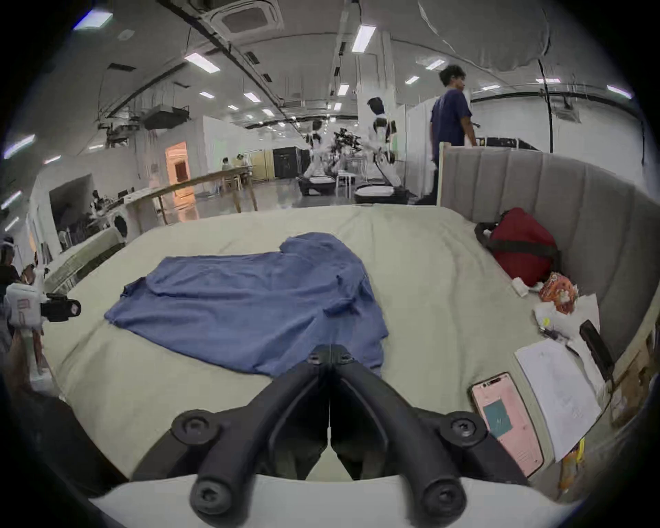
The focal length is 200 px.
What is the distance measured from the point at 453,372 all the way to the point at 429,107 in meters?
3.457

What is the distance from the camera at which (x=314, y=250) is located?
1.527 ft

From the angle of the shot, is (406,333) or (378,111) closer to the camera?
(406,333)

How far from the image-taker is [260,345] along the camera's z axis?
0.818 feet

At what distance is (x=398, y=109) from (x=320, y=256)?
175.21 inches

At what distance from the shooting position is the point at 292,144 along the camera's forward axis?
676.0 cm

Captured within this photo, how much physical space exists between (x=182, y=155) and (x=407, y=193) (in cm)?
758.9

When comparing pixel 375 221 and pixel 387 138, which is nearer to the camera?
pixel 375 221

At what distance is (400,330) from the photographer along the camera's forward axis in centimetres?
27.7

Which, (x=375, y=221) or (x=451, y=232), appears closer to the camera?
(x=451, y=232)

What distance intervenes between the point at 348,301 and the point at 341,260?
146mm

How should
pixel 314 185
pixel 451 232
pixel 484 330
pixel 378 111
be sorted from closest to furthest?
pixel 484 330 < pixel 451 232 < pixel 378 111 < pixel 314 185

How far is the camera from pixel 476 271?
39.5 cm

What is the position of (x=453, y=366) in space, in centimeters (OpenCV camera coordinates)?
(16.8, 14.0, 20.8)

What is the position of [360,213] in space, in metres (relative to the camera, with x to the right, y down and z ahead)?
(0.135, -0.226, 0.842)

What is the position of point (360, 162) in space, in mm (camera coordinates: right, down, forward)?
(577, -1969, 3401)

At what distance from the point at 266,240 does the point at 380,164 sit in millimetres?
2147

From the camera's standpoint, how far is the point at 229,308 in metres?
0.323

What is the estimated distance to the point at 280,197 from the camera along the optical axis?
4.049 meters

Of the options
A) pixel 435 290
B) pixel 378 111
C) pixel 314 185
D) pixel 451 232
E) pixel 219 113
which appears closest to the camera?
pixel 435 290

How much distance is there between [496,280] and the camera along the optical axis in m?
0.354

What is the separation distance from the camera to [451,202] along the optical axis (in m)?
0.834

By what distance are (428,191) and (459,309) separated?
3081 millimetres
